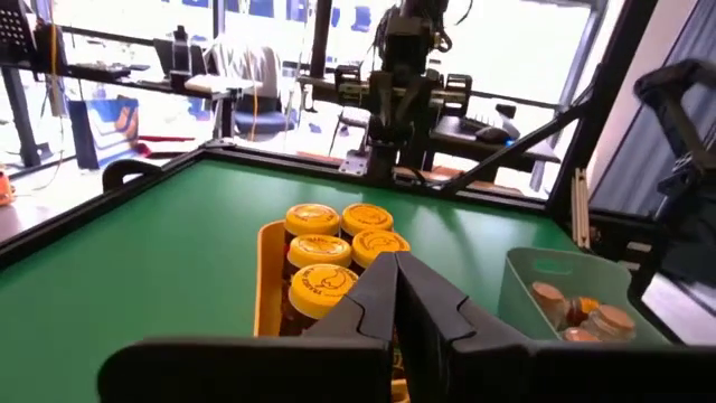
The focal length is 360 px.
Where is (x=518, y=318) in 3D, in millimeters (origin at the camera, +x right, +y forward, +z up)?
(146, 335, -105)

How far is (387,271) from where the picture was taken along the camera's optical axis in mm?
88

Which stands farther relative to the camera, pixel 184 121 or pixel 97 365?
pixel 184 121

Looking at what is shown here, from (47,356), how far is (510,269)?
15.87 inches

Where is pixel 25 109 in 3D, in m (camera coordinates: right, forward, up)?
(-2.204, 2.352, 0.633)

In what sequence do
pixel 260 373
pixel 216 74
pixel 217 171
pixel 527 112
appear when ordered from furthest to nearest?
pixel 527 112 → pixel 216 74 → pixel 217 171 → pixel 260 373

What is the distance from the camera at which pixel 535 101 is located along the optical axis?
325.0cm

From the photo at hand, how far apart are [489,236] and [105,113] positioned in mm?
3075

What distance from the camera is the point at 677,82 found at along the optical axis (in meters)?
0.663

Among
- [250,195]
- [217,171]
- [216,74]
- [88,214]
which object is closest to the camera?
[88,214]

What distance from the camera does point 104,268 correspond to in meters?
0.384

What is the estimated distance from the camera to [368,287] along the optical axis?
0.079 meters

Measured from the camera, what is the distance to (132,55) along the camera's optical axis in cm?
301.2

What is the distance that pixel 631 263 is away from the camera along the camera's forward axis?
72.7 centimetres

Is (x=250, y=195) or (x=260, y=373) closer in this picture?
(x=260, y=373)

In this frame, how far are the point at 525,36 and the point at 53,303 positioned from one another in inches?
141.02

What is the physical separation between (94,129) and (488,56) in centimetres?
321.4

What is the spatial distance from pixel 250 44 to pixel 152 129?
126.6 cm

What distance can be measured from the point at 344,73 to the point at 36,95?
10.118 ft

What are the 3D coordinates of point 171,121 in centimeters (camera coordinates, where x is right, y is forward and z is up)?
(-177.4, 337.0, 78.8)

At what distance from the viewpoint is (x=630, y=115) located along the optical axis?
2.706 m

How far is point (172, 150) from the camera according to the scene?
311.9cm

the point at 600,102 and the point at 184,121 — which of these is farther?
the point at 184,121
